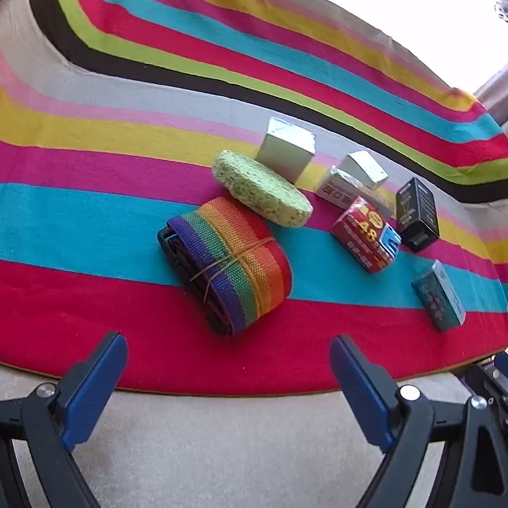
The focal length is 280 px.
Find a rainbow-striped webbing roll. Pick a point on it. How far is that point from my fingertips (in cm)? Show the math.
Where the fingertips would meet: at (228, 330), depth ~ 13.1 cm
Rainbow-striped webbing roll: at (229, 242), depth ~ 15.1 cm
Forward = object depth - fingertip depth = 15.1 - 13.1 = 2.0 cm
Right of the fingertips ~ 0.0 cm
Down from the fingertips ~ -4.3 cm
Distance = sqrt(forward**2 + right**2 + down**2) = sqrt(2.0**2 + 0.0**2 + (-4.3)**2) = 4.7 cm
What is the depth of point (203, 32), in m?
0.32
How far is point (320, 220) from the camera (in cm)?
22.9
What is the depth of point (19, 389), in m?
0.11
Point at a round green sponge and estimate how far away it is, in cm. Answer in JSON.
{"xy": [253, 184], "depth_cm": 15.6}
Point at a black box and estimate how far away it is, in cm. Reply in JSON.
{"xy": [417, 220], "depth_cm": 22.9}
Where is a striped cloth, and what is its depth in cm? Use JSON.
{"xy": [87, 113], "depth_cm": 20.8}
